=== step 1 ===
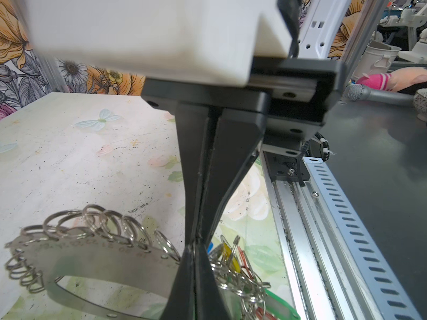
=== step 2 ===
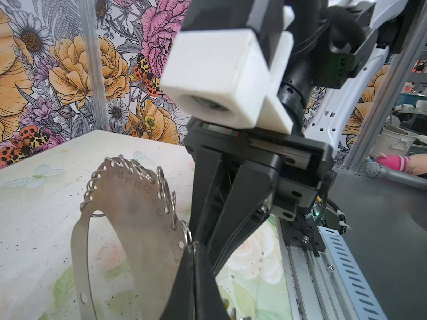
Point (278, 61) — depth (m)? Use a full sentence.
Point (278, 61) sits 0.078 m from the camera.
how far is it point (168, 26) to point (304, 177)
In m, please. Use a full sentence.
Measured in 3D, the distance from point (168, 26) to point (304, 177) is 0.686 m.
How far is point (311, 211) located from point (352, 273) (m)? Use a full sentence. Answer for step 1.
Point (352, 273) lies at a distance from point (311, 211) of about 0.084 m.
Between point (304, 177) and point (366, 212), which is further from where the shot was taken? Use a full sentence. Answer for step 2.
Between point (304, 177) and point (366, 212), the one that lies farther from the camera is point (366, 212).
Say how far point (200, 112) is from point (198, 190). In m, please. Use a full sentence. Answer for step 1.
A straight line from point (200, 112) to point (198, 190) would be 0.038 m long.
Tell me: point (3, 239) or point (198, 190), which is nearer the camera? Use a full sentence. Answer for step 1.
Point (3, 239) and point (198, 190) differ in depth, and the closer of them is point (198, 190).
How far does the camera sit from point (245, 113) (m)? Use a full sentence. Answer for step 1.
Point (245, 113) lies at roughly 0.084 m from the camera.
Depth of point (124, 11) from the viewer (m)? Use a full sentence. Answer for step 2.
Seen from the camera, point (124, 11) lies at a depth of 0.597 m.
